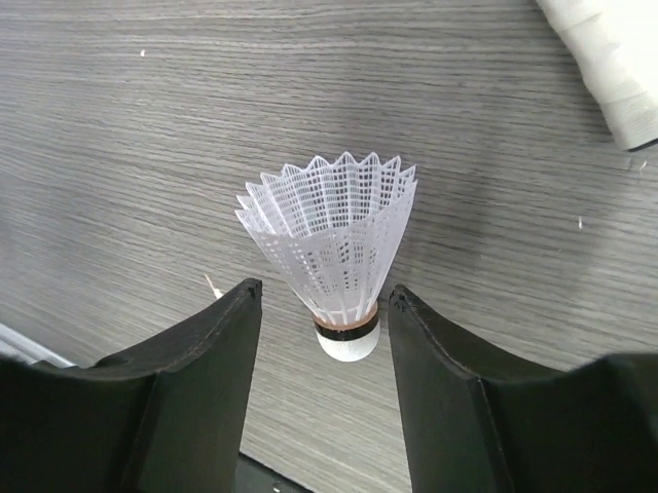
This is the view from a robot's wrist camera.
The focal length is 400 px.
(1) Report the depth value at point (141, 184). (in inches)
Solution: It's roughly 8.6 in from the lens.
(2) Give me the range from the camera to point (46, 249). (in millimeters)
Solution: 279 mm.
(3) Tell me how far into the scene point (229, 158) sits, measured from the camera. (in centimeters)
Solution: Maybe 18.6 cm.
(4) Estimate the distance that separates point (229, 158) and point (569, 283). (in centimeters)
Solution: It's about 14.7 cm.
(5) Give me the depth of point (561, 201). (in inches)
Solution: I'd say 5.1 in.
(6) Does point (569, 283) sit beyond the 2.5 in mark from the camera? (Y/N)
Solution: Y.
